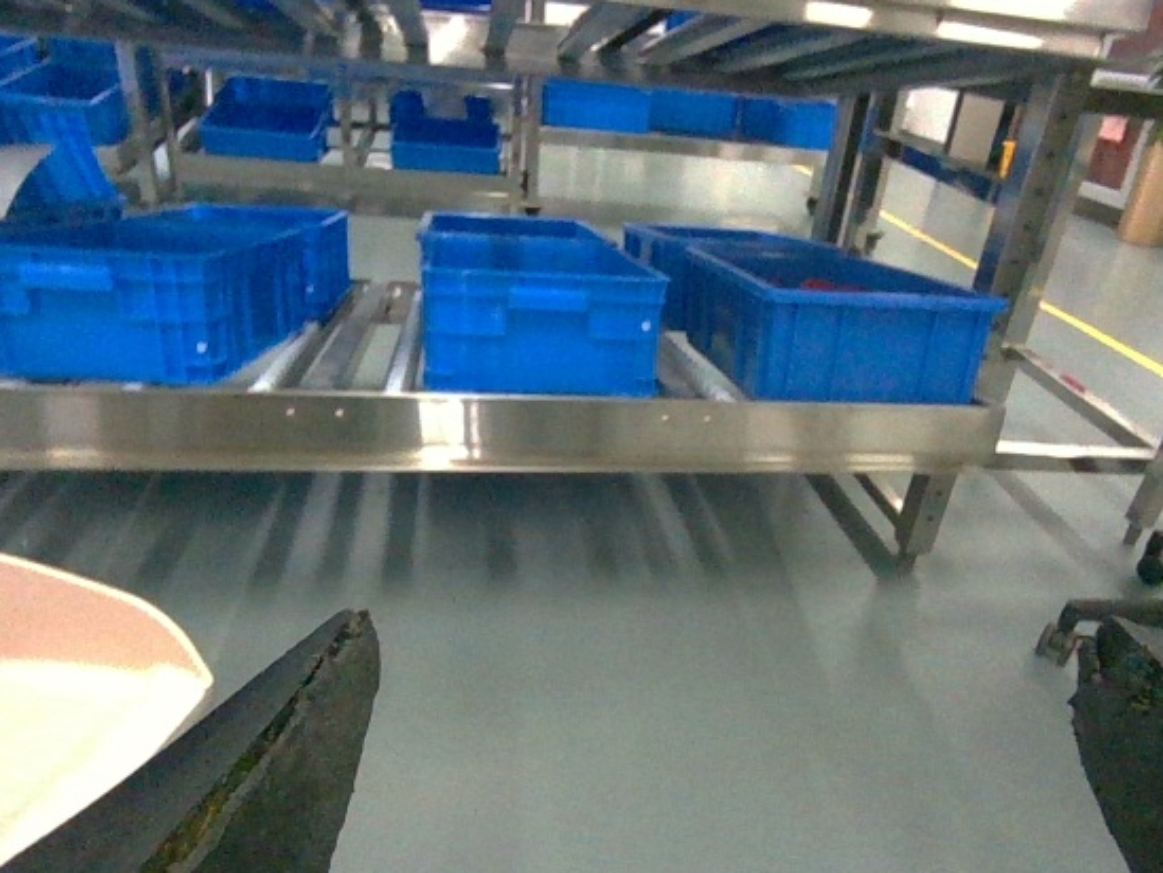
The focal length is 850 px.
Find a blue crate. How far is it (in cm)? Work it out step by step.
Pixel: (899, 337)
Edge pixels: (709, 319), (990, 326)
Size in pixels = √((990 - 709)² + (326 - 319)²) = 281 px
Real size ≈ 41.8 cm
Depth = focal length · real size / size in pixels = 850 · 41.8 / 281 = 126.4 cm
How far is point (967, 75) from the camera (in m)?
1.186
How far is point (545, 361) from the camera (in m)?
1.136
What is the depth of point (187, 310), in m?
1.046
